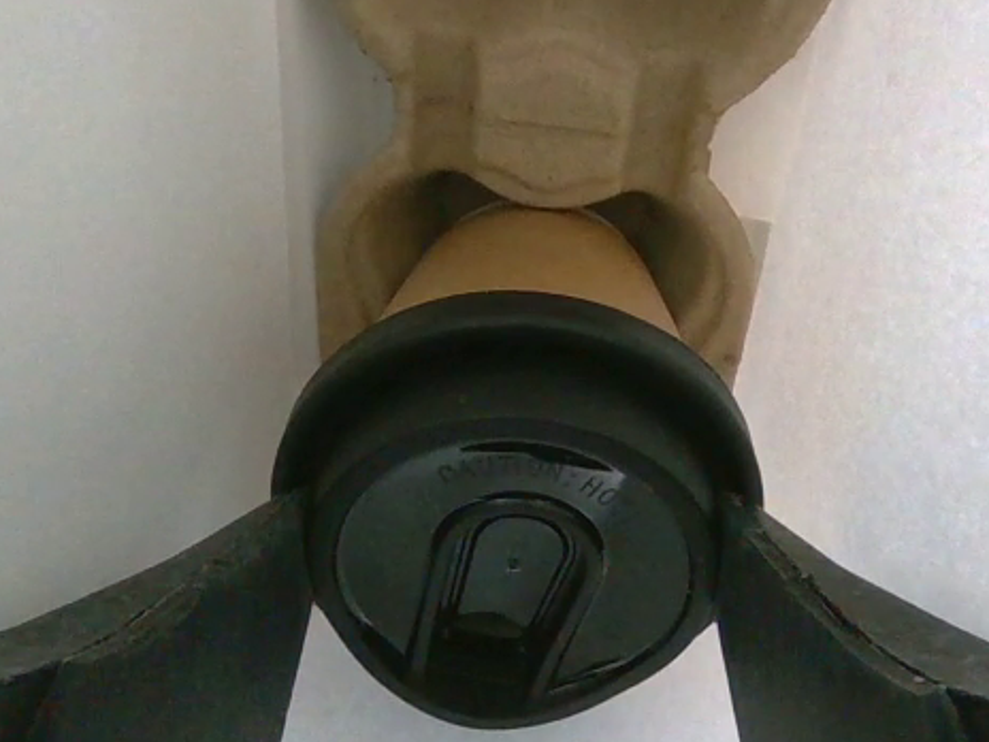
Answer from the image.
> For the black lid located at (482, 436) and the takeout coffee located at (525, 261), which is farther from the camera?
the takeout coffee
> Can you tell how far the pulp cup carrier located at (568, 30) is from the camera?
~15.5 centimetres
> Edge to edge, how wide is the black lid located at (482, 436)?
~7.4 centimetres
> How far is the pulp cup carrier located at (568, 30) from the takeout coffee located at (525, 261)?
~4.5 centimetres
